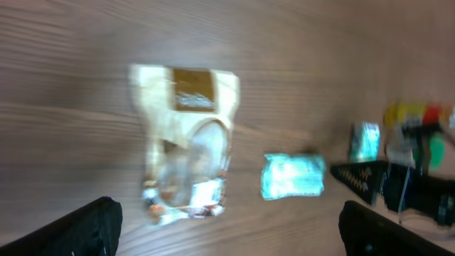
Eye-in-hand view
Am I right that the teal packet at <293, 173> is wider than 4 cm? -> yes
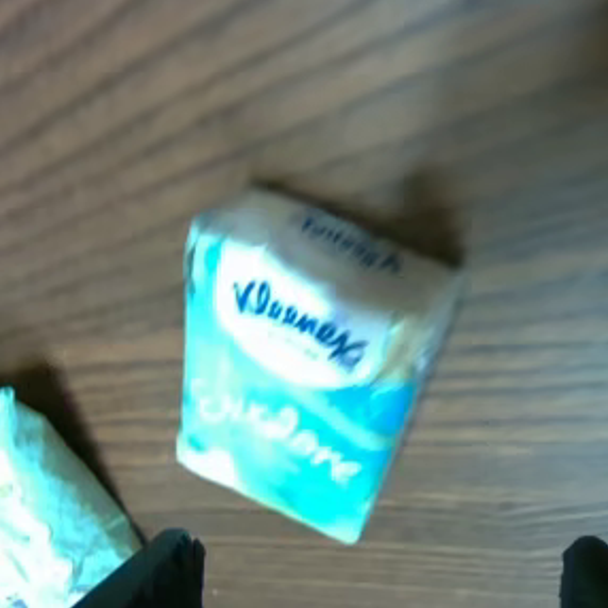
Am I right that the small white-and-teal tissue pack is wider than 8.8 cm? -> no
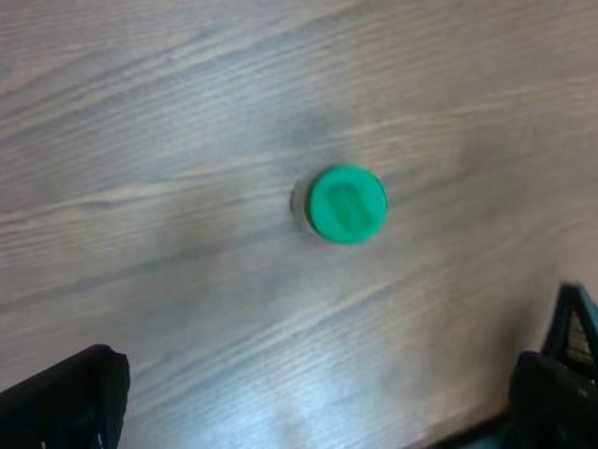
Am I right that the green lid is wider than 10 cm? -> no
